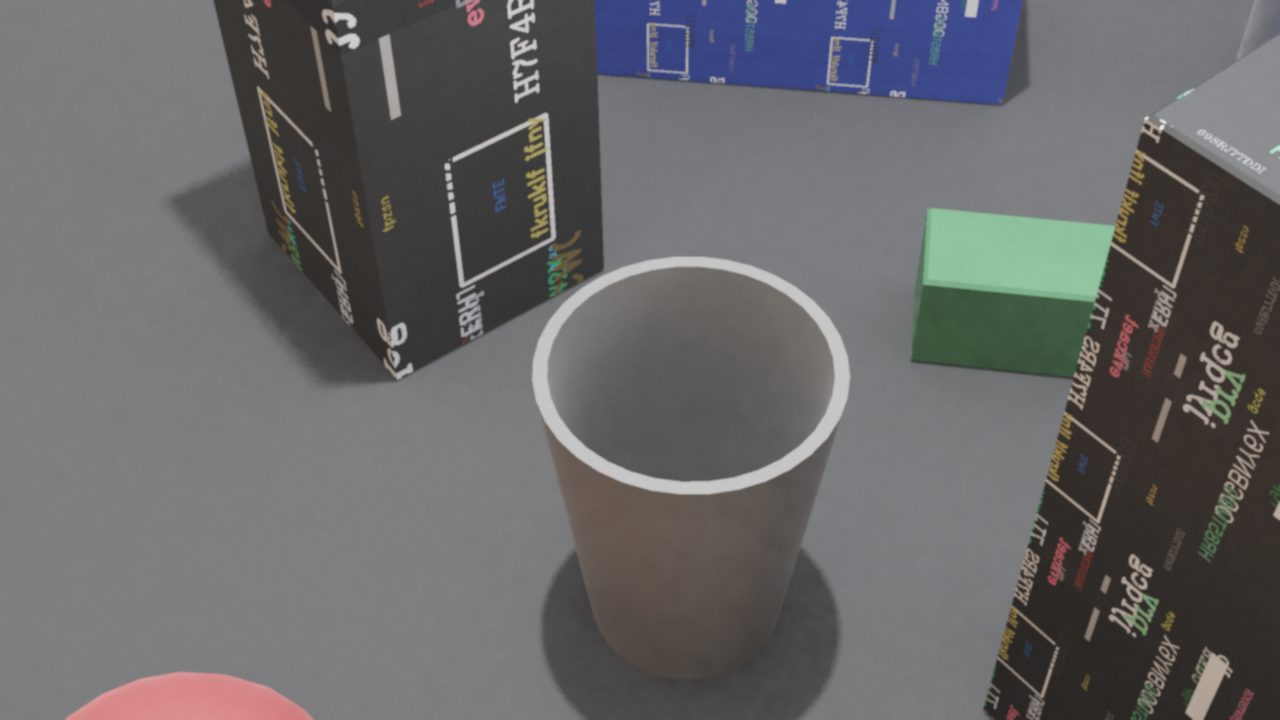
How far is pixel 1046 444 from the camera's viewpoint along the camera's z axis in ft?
1.465

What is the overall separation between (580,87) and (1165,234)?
19.9cm

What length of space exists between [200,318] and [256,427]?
45 mm

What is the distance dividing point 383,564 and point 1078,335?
189 millimetres

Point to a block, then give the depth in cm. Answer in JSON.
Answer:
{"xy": [1006, 290], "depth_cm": 44.1}

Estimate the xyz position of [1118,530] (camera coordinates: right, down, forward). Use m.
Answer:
(0.089, 0.032, 0.319)

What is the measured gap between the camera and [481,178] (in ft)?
1.425

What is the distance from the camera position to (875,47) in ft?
1.730

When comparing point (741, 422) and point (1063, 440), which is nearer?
point (1063, 440)

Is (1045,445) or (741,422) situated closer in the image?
(741,422)

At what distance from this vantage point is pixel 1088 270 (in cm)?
44.5

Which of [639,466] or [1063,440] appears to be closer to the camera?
[1063,440]

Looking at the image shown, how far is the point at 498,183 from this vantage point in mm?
439

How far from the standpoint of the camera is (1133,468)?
0.306 meters

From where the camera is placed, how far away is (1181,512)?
11.87 inches

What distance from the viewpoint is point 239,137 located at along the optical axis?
53.1cm

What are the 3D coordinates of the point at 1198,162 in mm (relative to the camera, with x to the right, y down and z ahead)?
(84, -30, 258)

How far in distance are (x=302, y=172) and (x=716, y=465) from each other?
13.4 centimetres
